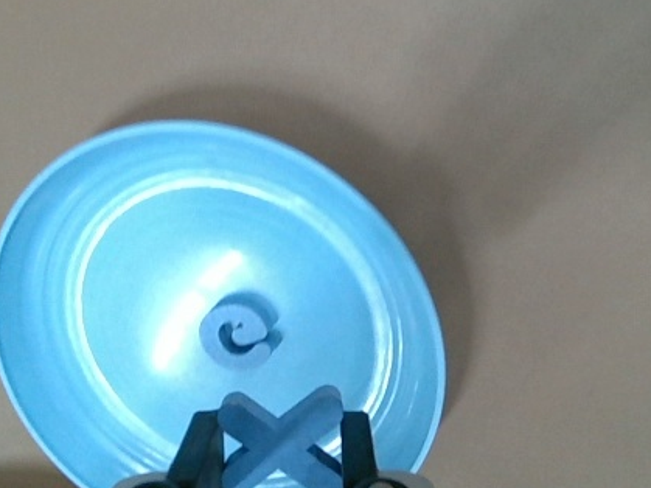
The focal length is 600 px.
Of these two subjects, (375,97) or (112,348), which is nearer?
(375,97)

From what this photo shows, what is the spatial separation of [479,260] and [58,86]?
0.605ft

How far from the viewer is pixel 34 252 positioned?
0.792 ft

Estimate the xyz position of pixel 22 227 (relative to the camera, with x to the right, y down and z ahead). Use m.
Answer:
(-0.118, -0.006, 0.233)

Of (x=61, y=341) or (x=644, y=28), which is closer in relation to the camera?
(x=644, y=28)

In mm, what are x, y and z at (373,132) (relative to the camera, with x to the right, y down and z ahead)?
(18, -42, 227)

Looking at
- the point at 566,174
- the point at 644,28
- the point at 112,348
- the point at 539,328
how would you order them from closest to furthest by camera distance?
the point at 644,28 < the point at 566,174 < the point at 539,328 < the point at 112,348

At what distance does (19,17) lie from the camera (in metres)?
0.236

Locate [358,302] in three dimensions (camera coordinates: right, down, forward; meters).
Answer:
(0.013, 0.022, 0.234)

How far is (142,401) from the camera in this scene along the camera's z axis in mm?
270

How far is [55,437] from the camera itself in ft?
0.860

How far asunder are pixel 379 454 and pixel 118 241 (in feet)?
0.455

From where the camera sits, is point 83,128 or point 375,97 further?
point 83,128

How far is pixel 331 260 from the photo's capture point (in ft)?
0.753

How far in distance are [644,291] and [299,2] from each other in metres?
0.170

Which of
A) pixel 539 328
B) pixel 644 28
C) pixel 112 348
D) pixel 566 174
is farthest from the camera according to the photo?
pixel 112 348

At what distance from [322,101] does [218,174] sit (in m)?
0.048

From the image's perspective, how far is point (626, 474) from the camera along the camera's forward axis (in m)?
0.259

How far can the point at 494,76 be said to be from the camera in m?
0.214

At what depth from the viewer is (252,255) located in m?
0.237

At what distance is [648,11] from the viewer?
0.198 meters

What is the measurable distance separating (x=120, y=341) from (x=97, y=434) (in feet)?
0.151

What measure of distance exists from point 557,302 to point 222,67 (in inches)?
6.28
